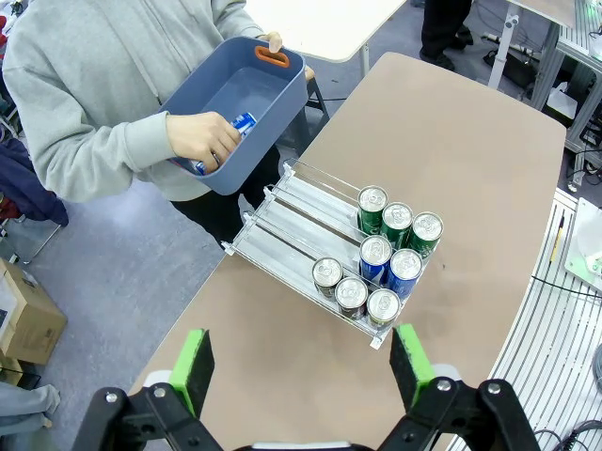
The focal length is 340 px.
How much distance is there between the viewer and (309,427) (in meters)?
0.549

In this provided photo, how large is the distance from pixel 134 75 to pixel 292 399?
65.2cm

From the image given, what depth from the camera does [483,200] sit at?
2.227 feet

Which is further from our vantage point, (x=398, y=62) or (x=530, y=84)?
(x=530, y=84)

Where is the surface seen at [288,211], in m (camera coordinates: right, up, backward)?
(-0.030, 0.036, -0.739)

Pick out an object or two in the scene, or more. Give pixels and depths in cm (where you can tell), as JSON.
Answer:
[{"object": "blue-and-white can", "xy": [239, 127]}, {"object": "dispenser", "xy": [301, 226], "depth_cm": 71.9}]

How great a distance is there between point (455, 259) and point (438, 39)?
6.102 ft

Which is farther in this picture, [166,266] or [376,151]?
[166,266]

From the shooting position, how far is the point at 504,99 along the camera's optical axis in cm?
78.7

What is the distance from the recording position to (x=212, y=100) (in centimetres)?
63.6

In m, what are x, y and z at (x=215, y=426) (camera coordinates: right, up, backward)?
(-0.170, -0.390, -0.572)

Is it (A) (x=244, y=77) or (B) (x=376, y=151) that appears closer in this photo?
(A) (x=244, y=77)

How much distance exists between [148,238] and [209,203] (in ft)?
3.922

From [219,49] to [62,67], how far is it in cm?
30.2

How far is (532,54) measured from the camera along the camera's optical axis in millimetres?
1946

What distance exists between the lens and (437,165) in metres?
0.732

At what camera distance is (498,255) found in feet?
2.045

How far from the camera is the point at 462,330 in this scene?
578mm
